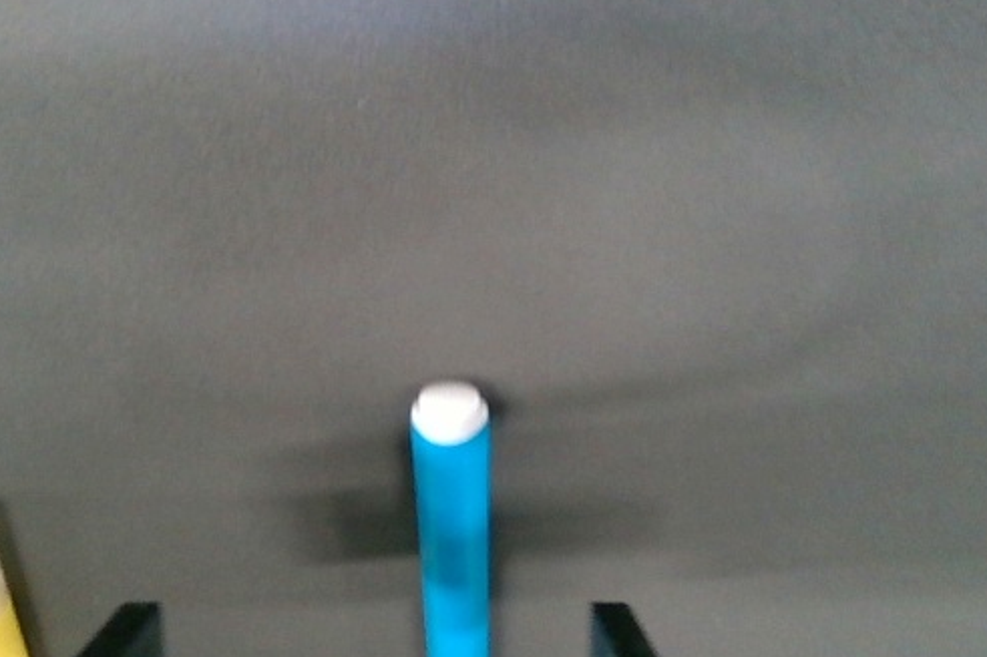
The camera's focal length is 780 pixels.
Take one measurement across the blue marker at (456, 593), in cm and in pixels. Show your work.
Actual span ~ 1.5 cm
Edge pixels: (423, 593), (489, 593)
Span in pixels = 489 - 423 = 66 px
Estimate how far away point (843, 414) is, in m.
0.147
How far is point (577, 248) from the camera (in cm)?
13.4
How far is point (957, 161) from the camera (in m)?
0.122
